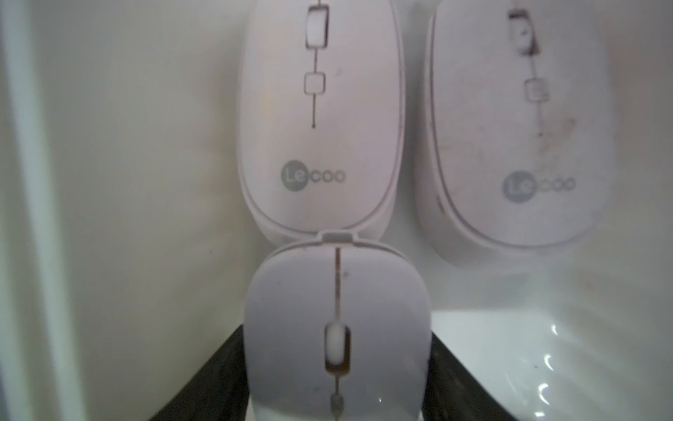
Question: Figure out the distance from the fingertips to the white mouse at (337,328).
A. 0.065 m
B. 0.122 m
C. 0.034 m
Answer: C

